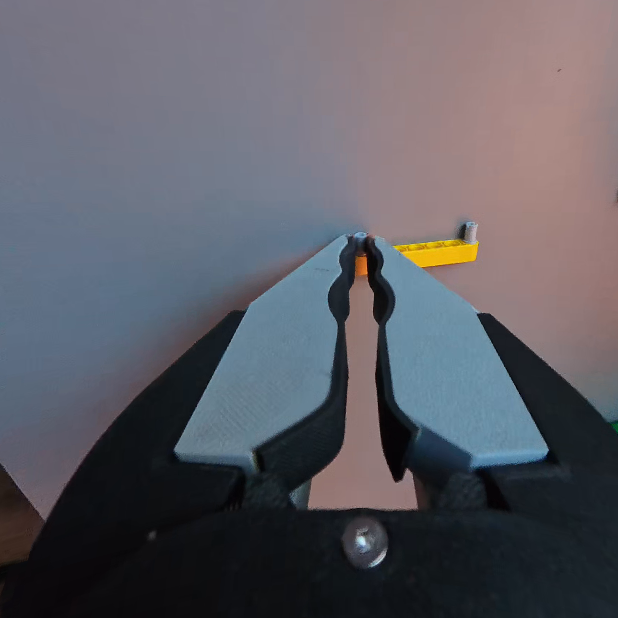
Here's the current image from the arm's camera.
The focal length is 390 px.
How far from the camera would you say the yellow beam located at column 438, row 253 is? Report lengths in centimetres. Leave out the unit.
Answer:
15.4
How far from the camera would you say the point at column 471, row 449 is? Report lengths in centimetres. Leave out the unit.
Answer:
6.4
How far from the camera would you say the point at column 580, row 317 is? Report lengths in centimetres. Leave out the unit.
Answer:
20.0
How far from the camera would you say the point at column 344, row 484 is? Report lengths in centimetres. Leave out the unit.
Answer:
25.2
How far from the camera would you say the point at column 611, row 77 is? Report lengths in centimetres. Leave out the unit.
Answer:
12.5
